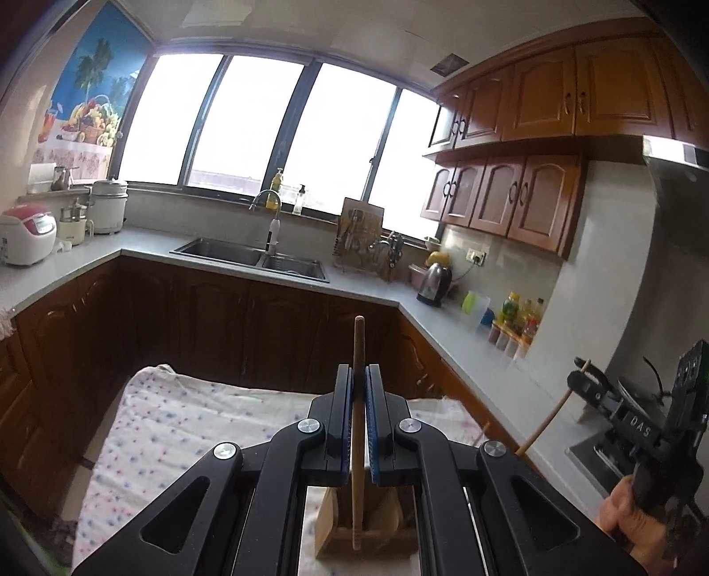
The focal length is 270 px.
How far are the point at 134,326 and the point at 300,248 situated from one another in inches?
44.06

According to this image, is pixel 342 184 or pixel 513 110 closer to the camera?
pixel 513 110

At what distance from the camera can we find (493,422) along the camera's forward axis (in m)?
0.638

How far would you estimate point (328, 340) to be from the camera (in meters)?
1.338

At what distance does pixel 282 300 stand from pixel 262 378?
1.462 ft

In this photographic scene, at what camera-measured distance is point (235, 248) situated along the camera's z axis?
4.840 ft

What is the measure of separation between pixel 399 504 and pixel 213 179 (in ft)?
6.533

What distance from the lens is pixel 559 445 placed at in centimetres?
48.7

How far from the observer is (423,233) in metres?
2.036

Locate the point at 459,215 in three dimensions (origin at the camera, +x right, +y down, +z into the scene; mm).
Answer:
(565, -494, 1406)

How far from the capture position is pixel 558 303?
812mm

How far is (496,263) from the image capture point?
1460 mm

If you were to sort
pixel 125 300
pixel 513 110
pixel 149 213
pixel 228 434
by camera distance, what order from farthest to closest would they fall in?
pixel 149 213
pixel 125 300
pixel 513 110
pixel 228 434

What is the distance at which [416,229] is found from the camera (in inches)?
79.26

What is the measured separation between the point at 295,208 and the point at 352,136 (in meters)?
0.682

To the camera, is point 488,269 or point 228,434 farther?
point 488,269

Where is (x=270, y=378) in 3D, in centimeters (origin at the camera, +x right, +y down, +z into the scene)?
(-45.9, 39.1, 133.4)
